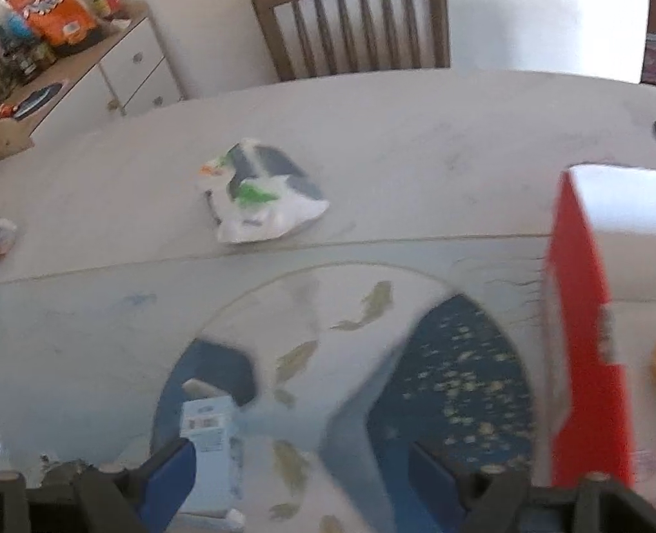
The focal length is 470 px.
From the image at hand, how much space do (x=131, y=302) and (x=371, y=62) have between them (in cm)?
99.6

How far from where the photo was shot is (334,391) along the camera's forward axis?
0.956 ft

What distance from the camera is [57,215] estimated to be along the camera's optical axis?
51.0 centimetres

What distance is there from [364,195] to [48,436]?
0.326 meters

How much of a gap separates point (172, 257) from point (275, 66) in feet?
2.949

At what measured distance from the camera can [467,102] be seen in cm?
49.0

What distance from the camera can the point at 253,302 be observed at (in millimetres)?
353

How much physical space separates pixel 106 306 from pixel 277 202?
6.83 inches

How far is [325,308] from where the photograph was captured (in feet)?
1.107

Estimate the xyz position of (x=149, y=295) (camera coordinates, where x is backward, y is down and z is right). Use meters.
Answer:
(-0.380, 0.022, -0.147)

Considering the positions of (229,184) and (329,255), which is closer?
(329,255)

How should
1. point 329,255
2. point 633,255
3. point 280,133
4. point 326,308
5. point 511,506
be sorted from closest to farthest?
point 511,506, point 633,255, point 326,308, point 329,255, point 280,133

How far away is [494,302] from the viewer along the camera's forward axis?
0.314 m

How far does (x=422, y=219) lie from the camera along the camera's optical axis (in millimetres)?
379

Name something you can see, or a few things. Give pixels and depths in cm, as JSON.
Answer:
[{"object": "table", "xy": [412, 140], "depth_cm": 45.5}, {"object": "white plastic-wrapped packet", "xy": [260, 198], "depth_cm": 36.5}, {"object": "wooden chair", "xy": [354, 17], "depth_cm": 108.2}]

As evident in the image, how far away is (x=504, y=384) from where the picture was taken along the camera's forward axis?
273 millimetres

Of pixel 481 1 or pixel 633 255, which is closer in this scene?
pixel 633 255

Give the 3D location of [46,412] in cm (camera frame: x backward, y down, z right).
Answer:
(-32.0, 10.9, -22.2)
